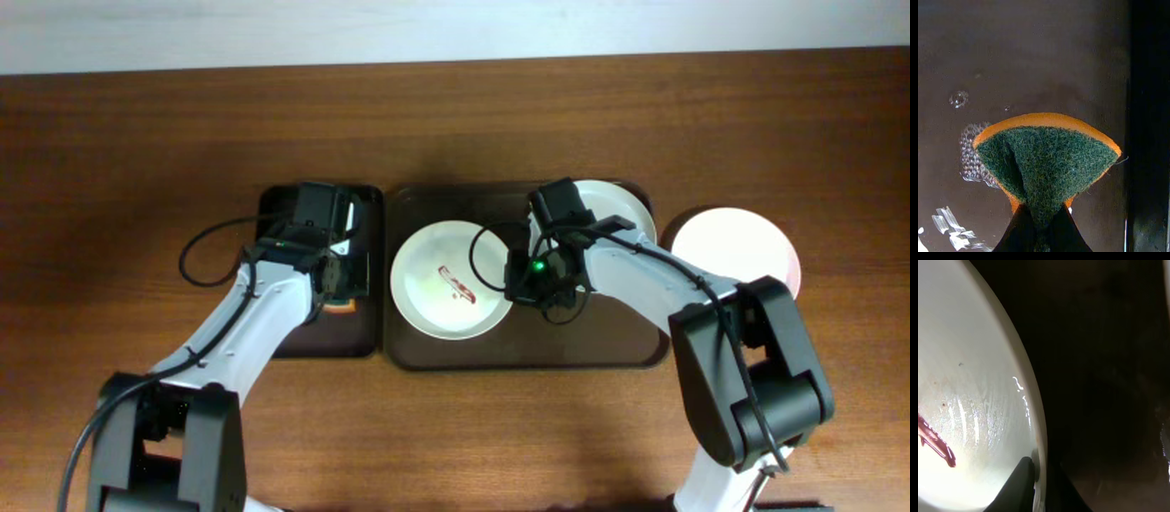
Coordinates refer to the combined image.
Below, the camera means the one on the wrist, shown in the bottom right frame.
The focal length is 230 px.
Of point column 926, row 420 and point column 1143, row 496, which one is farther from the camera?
Point column 926, row 420
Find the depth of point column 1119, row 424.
~0.080 metres
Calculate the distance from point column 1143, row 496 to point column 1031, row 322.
~0.077 metres
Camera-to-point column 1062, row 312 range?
~0.073 metres
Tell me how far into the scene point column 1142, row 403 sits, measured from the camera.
~0.074 metres
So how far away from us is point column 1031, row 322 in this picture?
~0.078 metres
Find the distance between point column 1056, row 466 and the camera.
~0.084 metres
